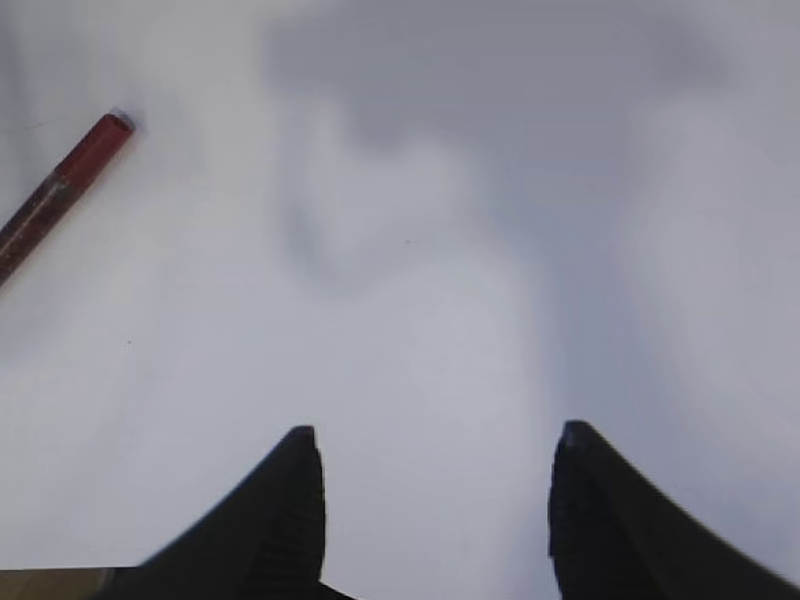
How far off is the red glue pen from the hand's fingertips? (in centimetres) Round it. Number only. 23
